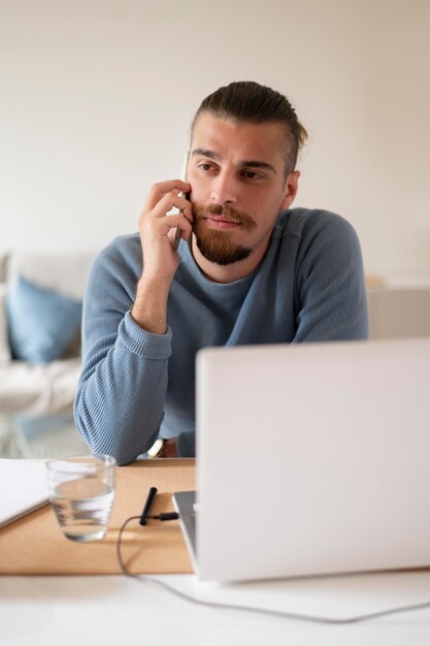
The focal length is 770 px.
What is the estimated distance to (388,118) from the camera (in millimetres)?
3760

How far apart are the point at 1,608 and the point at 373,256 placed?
11.0 feet

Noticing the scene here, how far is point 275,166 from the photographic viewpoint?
5.57 feet

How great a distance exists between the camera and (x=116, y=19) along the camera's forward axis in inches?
146

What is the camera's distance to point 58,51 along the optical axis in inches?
148

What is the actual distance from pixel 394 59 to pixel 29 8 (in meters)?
1.78

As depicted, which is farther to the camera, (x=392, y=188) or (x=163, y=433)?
(x=392, y=188)

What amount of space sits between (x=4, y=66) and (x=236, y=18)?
3.78 ft

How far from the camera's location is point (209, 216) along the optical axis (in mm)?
1645

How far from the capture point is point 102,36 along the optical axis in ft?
12.2

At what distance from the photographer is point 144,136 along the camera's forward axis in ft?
12.5

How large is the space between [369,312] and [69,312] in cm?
138

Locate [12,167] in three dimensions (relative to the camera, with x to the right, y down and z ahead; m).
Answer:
(-1.01, -0.77, 3.84)

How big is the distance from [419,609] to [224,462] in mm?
254

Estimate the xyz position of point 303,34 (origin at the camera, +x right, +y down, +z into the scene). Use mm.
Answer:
(427, -1389, 3715)

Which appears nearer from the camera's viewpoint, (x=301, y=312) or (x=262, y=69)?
(x=301, y=312)

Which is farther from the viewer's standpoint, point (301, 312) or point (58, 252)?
point (58, 252)

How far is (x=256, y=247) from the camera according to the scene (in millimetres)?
1699

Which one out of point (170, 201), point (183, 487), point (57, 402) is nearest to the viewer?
point (183, 487)

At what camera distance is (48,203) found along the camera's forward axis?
12.7 ft

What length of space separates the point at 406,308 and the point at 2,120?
2169 millimetres

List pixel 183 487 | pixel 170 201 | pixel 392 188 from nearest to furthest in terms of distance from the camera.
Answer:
pixel 183 487, pixel 170 201, pixel 392 188

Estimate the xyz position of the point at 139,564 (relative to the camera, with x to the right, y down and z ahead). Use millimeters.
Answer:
(-85, 272, 868)
